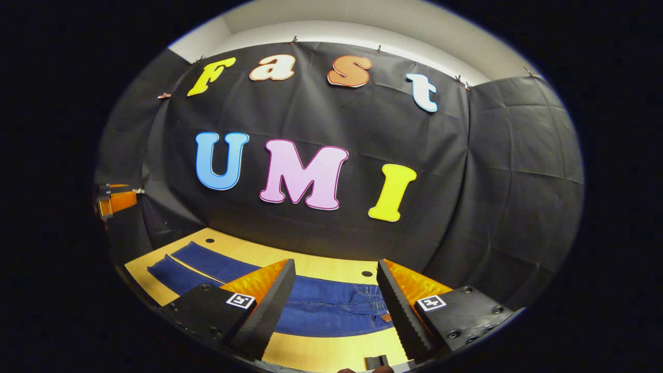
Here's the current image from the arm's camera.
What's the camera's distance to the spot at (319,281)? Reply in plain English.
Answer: About 22.9 inches.
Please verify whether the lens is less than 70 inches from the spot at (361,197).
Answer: Yes.
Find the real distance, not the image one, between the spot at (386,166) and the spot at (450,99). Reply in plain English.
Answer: I'd say 24.5 inches.
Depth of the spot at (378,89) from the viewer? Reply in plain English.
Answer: The spot at (378,89) sits about 25.1 inches away.
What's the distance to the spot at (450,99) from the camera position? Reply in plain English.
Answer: About 24.1 inches.
